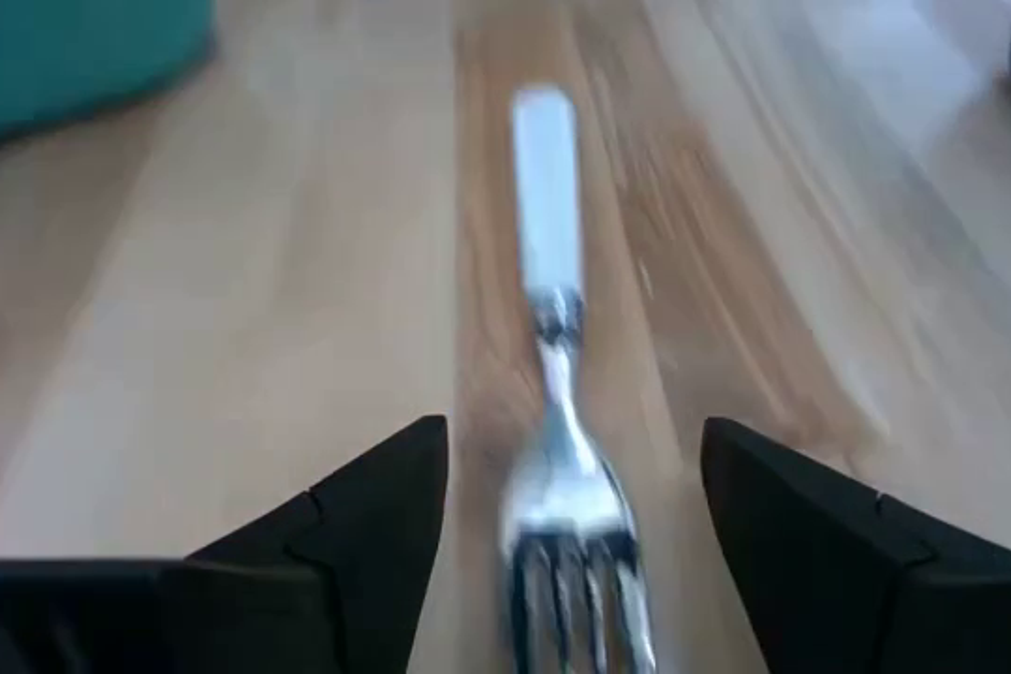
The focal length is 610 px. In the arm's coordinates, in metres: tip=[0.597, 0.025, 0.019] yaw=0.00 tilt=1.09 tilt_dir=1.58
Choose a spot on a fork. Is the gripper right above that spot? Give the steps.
Fork: at (570, 534)
Going straight down, the gripper lands at: (575, 459)
Offset right in the picture ≈ -0.002 m
Offset up in the picture ≈ -0.014 m
Picture right, in the arm's axes = (cos(yaw), sin(yaw)) = (cos(0.00), sin(0.00)) = (1.000, 0.000)
Picture up, in the arm's axes = (-sin(yaw), cos(yaw)) = (0.000, 1.000)
Move = offset right × picture right + offset up × picture up = -0.002 × (1.000, 0.000) + (-0.014) × (0.000, 1.000) = (-0.002, -0.014) m
New position = tip + move = (0.597, 0.025) + (-0.002, -0.014) = (0.595, 0.011) m
Length of the move = √((-0.002)² + (-0.014)²) = 0.014 m
Lined up (within 0.02 m)? 0.014 < 0.02, so yes
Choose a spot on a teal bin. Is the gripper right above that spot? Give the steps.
Teal bin: at (23, 62)
Going straight down, the gripper lands at: (575, 459)
Offset right in the picture ≈ -0.143 m
Offset up in the picture ≈ 0.103 m
Picture right, in the arm's axes = (cos(yaw), sin(yaw)) = (cos(0.00), sin(0.00)) = (1.000, 0.000)
Picture up, in the arm's axes = (-sin(yaw), cos(yaw)) = (0.000, 1.000)
Move = offset right × picture right + offset up × picture up = -0.143 × (1.000, 0.000) + 0.103 × (0.000, 1.000) = (-0.143, 0.103) m
New position = tip + move = (0.597, 0.025) + (-0.143, 0.103) = (0.454, 0.128) m
Length of the move = √((-0.143)² + 0.103²) = 0.176 m
Lined up (within 0.02 m)? 0.176 ≥ 0.02, so no
